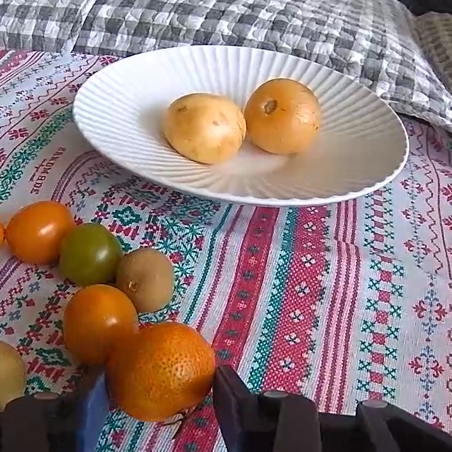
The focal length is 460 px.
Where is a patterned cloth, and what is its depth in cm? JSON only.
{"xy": [392, 292], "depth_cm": 20.3}
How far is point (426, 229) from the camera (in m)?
0.248
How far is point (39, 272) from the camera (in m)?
0.225
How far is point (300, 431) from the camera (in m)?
0.080
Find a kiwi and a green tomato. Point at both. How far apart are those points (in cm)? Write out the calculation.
Kiwi: pixel (144, 276), depth ≈ 19.8 cm
Green tomato: pixel (90, 256), depth ≈ 20.7 cm
Difference in the image plane ≈ 2.7 cm
Depth difference = 20.7 − 19.8 = 0.9 cm
Straight-line distance = √(difference in the image plane² + depth difference²) = √(2.7² + 0.9²) = 2.8 cm
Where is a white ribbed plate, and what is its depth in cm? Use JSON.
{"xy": [358, 152], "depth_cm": 25.7}
